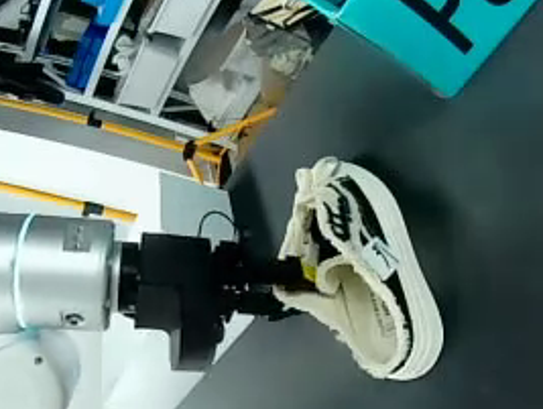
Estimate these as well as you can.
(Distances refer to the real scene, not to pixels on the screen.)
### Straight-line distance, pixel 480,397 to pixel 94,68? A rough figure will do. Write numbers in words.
two hundred forty-eight centimetres

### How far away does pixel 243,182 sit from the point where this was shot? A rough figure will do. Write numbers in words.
seventy-seven centimetres

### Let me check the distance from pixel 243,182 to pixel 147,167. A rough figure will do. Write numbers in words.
one hundred eighty-one centimetres

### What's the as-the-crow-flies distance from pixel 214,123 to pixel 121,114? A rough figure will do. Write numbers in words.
sixty centimetres

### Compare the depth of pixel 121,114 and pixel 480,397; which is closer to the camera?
pixel 480,397

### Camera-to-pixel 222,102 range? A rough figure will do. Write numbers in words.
two hundred sixty-six centimetres

